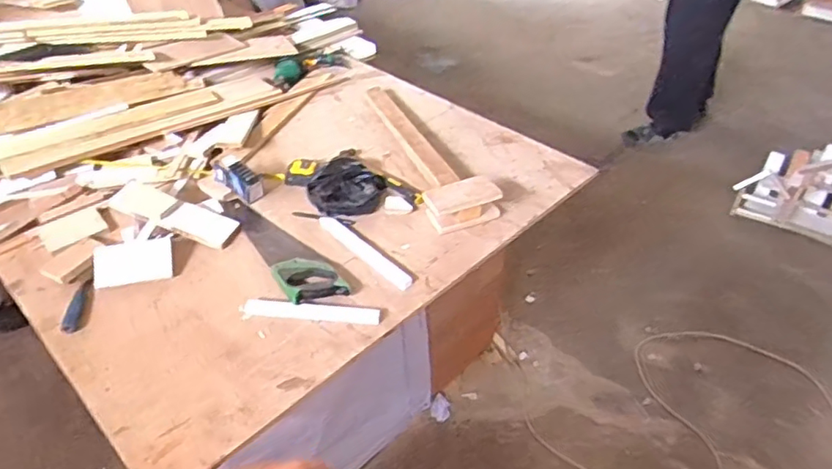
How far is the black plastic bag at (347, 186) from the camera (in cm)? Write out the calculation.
Edges: (306, 186), (388, 186)
True size ≈ 20.1 cm
Apparent size = 388 - 306 = 82 px
Focal length ≈ 580 px
Depth = focal length · true size / apparent size = 580 · 20.1 / 82 = 142.2 cm
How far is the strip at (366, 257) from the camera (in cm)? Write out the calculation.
Edges: (320, 217), (410, 286)
True size ≈ 25.1 cm
Apparent size = √((410 - 320)² + (286 - 217)²) = 113 px
Depth = focal length · true size / apparent size = 580 · 25.1 / 113 = 128.8 cm
